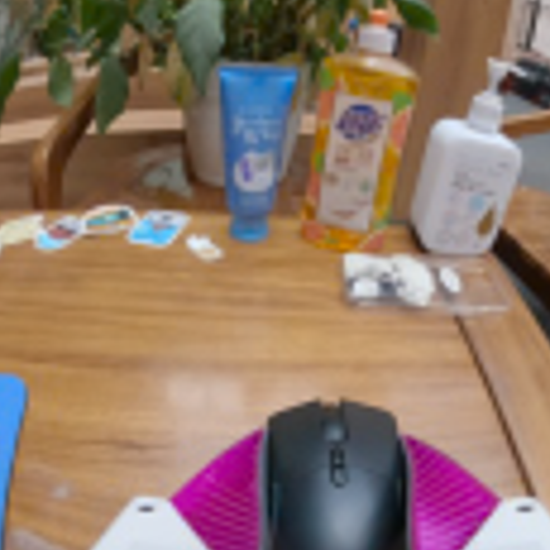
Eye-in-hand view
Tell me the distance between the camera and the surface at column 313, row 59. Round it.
27 in.
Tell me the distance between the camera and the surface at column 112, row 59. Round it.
24 in.
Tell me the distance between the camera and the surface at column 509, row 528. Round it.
3 in.
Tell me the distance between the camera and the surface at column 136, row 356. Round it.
11 in.
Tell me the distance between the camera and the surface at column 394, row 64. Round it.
12 in.
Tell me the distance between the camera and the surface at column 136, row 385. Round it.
10 in.
